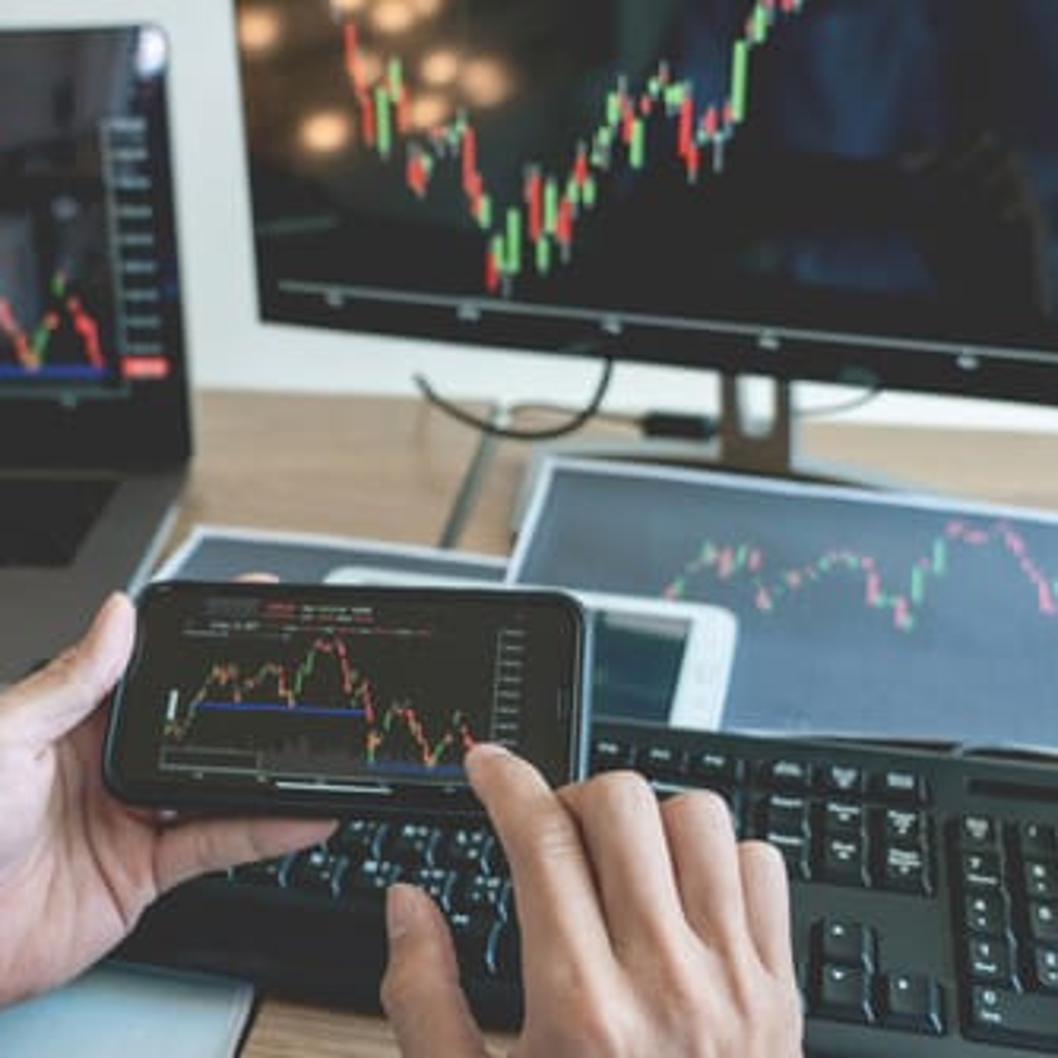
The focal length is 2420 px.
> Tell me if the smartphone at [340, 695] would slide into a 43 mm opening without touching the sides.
no
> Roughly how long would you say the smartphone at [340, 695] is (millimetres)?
approximately 163 mm
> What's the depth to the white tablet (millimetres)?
approximately 946 mm
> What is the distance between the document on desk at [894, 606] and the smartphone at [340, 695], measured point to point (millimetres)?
approximately 263 mm
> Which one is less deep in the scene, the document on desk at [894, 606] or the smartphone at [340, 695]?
the smartphone
